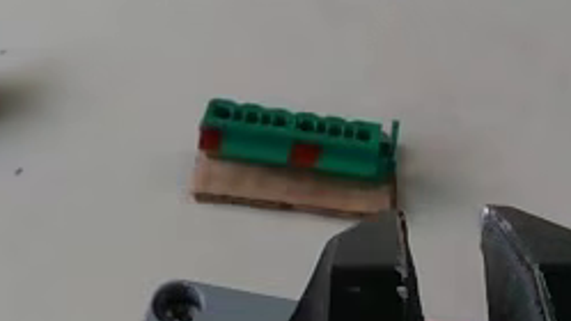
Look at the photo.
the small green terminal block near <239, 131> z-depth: 0.220 m.
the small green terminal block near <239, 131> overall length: 0.048 m.
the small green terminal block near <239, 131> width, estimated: 0.014 m.
